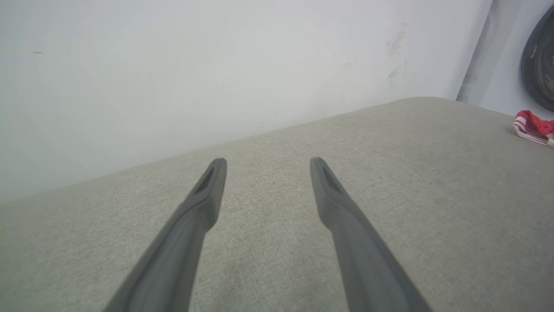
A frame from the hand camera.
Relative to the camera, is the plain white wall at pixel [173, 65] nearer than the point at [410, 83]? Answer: yep
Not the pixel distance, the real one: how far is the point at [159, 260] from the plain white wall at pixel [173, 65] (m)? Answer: 0.427 m
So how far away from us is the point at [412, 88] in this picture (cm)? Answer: 77.6 cm
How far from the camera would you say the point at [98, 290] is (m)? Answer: 0.144 m
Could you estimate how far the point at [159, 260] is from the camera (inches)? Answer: 2.4 in
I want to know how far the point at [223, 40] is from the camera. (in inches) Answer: 16.8 in
